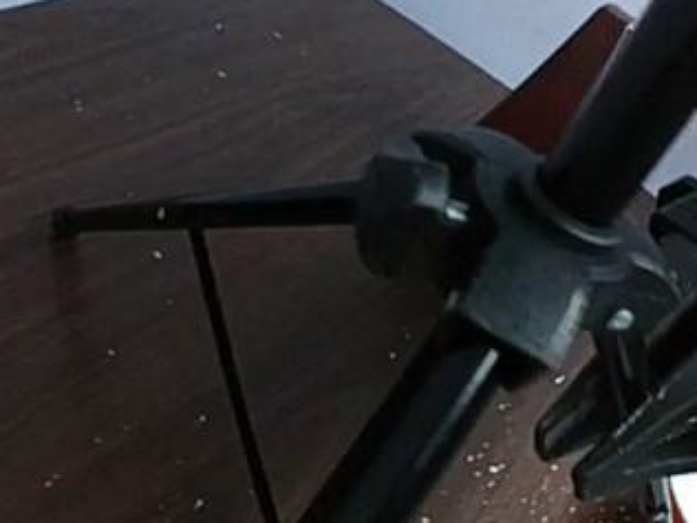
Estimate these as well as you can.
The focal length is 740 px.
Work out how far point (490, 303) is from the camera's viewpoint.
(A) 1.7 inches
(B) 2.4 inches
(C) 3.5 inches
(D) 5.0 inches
D
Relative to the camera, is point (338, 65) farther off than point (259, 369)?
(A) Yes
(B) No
A
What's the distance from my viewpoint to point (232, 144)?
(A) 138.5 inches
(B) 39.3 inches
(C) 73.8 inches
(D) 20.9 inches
D
